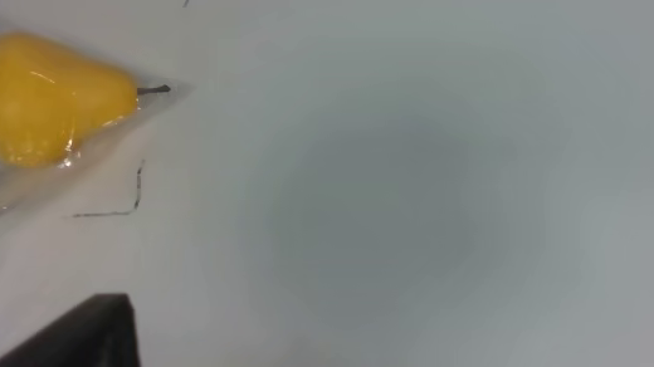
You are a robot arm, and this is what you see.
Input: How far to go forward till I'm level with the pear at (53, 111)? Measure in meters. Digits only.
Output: 0.312
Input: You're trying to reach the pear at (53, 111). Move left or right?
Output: left
